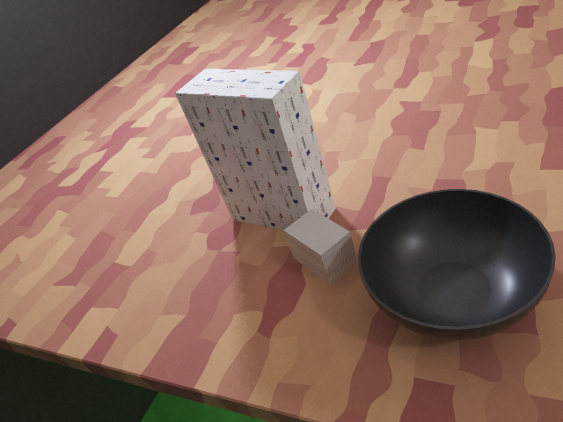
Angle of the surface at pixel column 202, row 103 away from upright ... 0 deg
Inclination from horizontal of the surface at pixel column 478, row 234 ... 45 deg
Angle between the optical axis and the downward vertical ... 52 deg
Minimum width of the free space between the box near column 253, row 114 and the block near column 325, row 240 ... 0.4 centimetres
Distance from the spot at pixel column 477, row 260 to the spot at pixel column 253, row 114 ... 29.4 centimetres
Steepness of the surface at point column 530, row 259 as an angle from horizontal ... 55 deg
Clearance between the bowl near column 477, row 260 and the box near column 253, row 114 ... 9.7 centimetres
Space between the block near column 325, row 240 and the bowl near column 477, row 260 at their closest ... 2.8 centimetres
